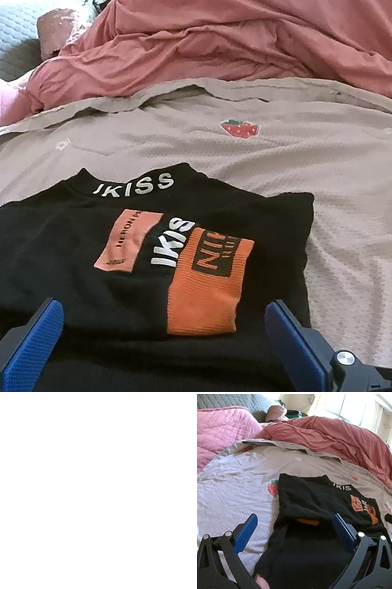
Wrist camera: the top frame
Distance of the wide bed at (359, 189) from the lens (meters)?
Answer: 0.26 meters
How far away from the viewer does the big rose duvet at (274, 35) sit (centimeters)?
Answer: 47 centimeters
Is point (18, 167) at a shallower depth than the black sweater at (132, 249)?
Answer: no
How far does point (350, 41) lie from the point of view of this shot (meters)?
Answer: 0.42 meters
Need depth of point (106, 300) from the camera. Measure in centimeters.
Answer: 17 centimeters
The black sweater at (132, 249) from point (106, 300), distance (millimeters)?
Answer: 47 millimeters
